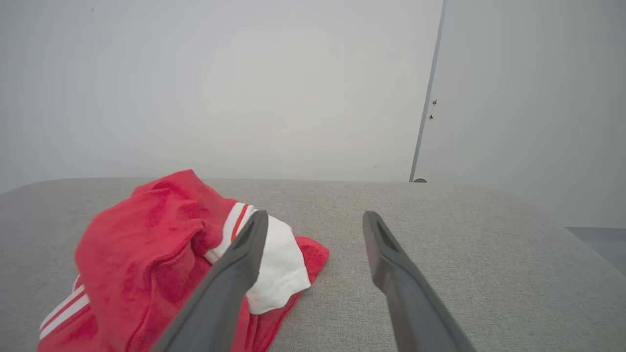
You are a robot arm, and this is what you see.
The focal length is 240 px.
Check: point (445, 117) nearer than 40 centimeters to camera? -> no
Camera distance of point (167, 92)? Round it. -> 59 centimeters.
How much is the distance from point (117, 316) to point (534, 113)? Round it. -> It comes to 83 centimeters.
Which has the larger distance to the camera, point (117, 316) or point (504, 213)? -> Farther: point (504, 213)
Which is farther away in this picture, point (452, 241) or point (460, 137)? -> Point (460, 137), by depth.
